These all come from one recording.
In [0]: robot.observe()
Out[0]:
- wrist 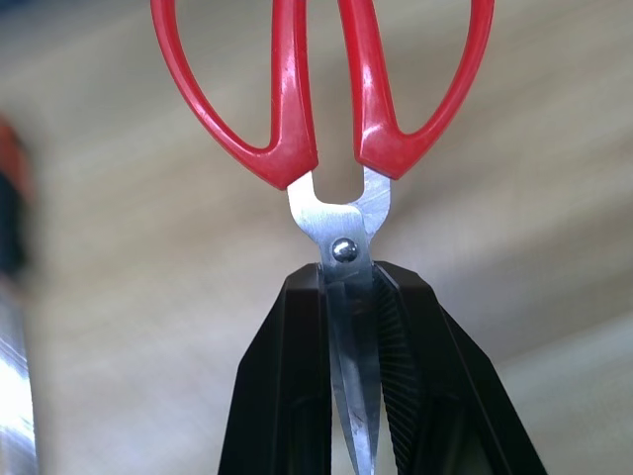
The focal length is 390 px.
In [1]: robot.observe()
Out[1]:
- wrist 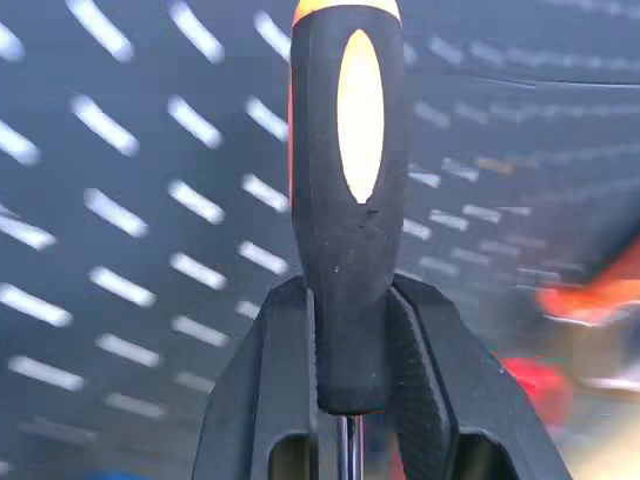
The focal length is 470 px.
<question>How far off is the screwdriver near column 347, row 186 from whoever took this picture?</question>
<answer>Approximately 0.082 m.</answer>
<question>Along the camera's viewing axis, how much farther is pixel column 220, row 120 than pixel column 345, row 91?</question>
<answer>0.059 m more distance.</answer>
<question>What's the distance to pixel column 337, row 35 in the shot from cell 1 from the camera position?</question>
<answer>Approximately 0.081 m.</answer>
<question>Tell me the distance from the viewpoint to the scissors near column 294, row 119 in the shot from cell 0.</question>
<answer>The depth is 0.081 m.</answer>
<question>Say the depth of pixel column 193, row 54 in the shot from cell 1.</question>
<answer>The camera is 0.128 m from pixel column 193, row 54 in the shot from cell 1.</answer>
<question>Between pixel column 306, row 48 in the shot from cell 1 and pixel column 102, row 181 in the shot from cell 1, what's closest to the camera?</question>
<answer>That would be pixel column 306, row 48 in the shot from cell 1.</answer>
